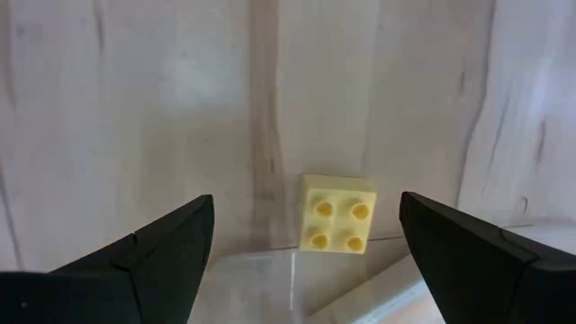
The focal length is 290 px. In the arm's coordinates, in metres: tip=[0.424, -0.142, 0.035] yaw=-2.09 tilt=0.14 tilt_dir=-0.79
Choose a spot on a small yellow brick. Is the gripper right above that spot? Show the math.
Small yellow brick: pixel (338, 197)
Where the gripper would land: (303, 175)
Offset right in the image ≈ 0.017 m
Offset up in the image ≈ -0.008 m
Image right, in the arm's axes = (cos(yaw), sin(yaw)) = (cos(-2.09), sin(-2.09)) = (-0.496, -0.868)
Image up, in the arm's axes = (-sin(yaw), cos(yaw)) = (0.868, -0.496)
Move = offset right · image right + offset up · image up = 0.017 · (-0.496, -0.868) + (-0.008) · (0.868, -0.496) = (-0.015, -0.011) m
Target = tip + move = (0.424, -0.142) + (-0.015, -0.011) = (0.409, -0.153) m
Length of the move = √((-0.015)² + (-0.011)²) = 0.019 m
Lined up (within 0.02 m)? 0.019 < 0.02, so yes
